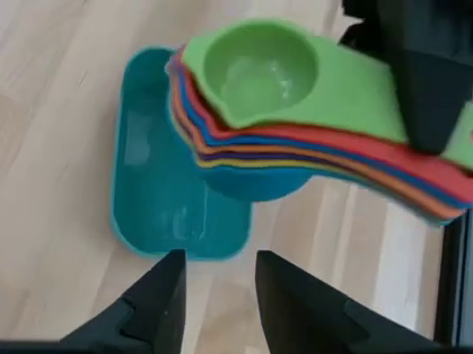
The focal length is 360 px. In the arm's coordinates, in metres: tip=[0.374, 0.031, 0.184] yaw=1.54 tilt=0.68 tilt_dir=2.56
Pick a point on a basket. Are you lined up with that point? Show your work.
Basket: pixel (165, 210)
Going straight down, the gripper lands at: (104, 272)
Gap right in the image ≈ 0.048 m
Gap up in the image ≈ 0.053 m
Image right, in the arm's axes = (cos(yaw), sin(yaw)) = (cos(1.54), sin(1.54)) = (0.031, 1.000)
Image up, in the arm's axes = (-sin(yaw), cos(yaw)) = (-1.000, 0.031)
Move = gap right · image right + gap up · image up = 0.048 · (0.031, 1.000) + 0.053 · (-1.000, 0.031) = (-0.052, 0.050) m
New position = tip + move = (0.374, 0.031) + (-0.052, 0.050) = (0.322, 0.081) m
Distance to move = √((-0.052)² + 0.050²) = 0.072 m
Lined up (within 0.02 m)? 0.072 ≥ 0.02, so no
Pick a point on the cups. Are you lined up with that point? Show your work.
Cups: pixel (261, 80)
Going straight down, the gripper lands at: (104, 272)
Gap right in the image ≈ 0.034 m
Gap up in the image ≈ 0.082 m
Image right, in the arm's axes = (cos(yaw), sin(yaw)) = (cos(1.54), sin(1.54)) = (0.031, 1.000)
Image up, in the arm's axes = (-sin(yaw), cos(yaw)) = (-1.000, 0.031)
Move = gap right · image right + gap up · image up = 0.034 · (0.031, 1.000) + 0.082 · (-1.000, 0.031) = (-0.081, 0.037) m
New position = tip + move = (0.374, 0.031) + (-0.081, 0.037) = (0.293, 0.068) m
Distance to move = √((-0.081)² + 0.037²) = 0.089 m
Lined up (within 0.02 m)? 0.089 ≥ 0.02, so no
